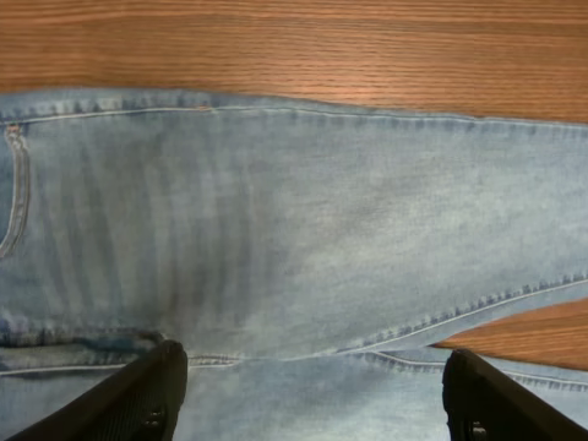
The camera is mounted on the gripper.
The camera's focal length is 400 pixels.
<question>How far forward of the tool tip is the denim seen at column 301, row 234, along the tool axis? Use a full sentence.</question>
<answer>The fingertips would come level with the denim seen at column 301, row 234 after a forward move of 23.7 centimeters.</answer>
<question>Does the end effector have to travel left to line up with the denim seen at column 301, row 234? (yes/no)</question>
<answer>Yes</answer>
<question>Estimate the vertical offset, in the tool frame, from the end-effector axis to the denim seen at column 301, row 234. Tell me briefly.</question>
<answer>It's 9.1 centimeters down in the gripper's frame.</answer>
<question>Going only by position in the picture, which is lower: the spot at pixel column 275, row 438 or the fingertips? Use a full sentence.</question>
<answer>In the picture, the spot at pixel column 275, row 438 appears lower than the fingertips.</answer>
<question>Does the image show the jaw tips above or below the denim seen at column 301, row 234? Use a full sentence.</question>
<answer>In the image, the jaw tips are below the denim seen at column 301, row 234.</answer>
